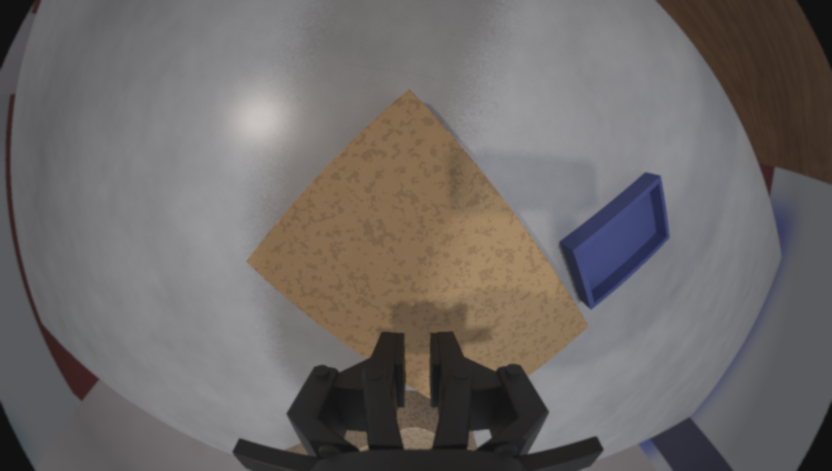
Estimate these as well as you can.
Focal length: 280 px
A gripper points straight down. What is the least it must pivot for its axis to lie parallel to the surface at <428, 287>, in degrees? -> 90
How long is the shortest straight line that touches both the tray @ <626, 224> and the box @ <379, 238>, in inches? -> 0.3
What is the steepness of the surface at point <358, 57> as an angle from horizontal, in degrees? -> 0
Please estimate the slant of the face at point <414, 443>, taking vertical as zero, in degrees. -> 90
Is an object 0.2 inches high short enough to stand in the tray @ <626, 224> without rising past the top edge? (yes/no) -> yes
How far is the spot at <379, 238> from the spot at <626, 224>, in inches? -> 6.1
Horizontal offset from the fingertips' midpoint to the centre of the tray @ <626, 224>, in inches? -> 5.5
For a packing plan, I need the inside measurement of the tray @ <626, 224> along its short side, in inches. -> 1.7
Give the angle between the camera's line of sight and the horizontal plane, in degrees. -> 71
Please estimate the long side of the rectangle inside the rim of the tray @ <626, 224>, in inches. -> 3.0
